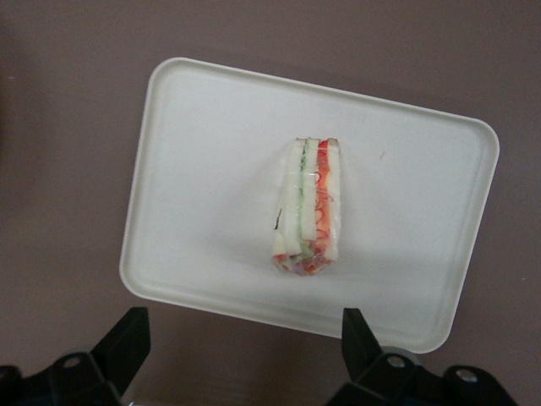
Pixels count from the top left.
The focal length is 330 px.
Q1. Someone mistakenly called the bigger of these two the smaller one. Which did they call smaller, the cream tray at x=204, y=145 or the sandwich?
A1. The cream tray.

Q2. Which of the sandwich or the cream tray at x=204, y=145 would throw a shadow covering less area if both stood equally far from a single light?
A2. The sandwich.

